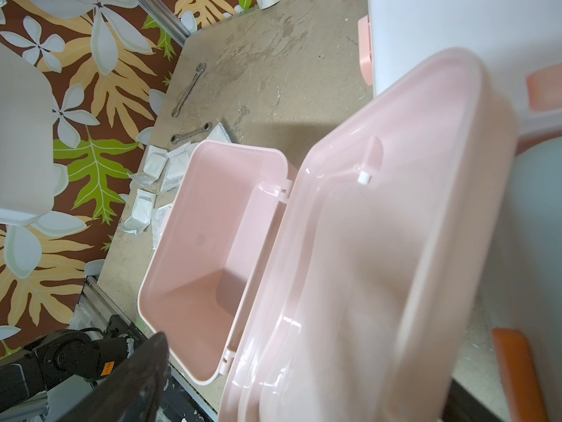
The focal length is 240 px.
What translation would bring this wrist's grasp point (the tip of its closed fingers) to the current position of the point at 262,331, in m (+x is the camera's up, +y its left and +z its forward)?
(-0.045, 0.014, 0.106)

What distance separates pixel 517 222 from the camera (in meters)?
0.118

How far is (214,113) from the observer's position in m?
0.531

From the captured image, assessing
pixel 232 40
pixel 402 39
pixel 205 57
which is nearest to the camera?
pixel 402 39

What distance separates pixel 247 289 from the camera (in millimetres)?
220

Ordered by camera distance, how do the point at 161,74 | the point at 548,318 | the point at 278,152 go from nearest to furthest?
the point at 548,318
the point at 278,152
the point at 161,74

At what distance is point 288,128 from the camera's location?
0.405m

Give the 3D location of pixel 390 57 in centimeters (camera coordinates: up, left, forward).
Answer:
(9.7, -7.4, 16.3)

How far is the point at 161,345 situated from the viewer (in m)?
0.090

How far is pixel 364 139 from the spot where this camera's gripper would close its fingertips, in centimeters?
12.2

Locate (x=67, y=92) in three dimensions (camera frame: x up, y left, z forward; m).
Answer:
(0.269, 0.520, 0.560)

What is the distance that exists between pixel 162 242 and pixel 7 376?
0.277 m

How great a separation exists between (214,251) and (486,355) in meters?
0.316

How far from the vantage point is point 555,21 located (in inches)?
4.74

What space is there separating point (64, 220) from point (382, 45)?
0.773m

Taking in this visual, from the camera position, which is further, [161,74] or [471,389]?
[161,74]

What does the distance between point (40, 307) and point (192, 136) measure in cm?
56.1

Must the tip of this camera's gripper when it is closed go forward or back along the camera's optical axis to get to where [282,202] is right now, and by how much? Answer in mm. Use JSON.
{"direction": "forward", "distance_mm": 125}

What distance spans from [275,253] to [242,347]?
0.079 m

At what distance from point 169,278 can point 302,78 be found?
14.43 inches

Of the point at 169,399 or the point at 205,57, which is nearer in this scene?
the point at 169,399

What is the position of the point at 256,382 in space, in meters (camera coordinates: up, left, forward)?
(-0.127, 0.019, 0.189)

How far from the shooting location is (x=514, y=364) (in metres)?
0.114

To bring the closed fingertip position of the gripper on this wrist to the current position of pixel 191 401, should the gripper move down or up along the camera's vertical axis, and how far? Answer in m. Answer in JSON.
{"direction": "down", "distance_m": 0.228}

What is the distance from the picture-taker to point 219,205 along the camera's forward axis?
0.334 m

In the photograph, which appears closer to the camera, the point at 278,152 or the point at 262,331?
the point at 262,331

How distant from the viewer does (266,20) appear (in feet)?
1.699
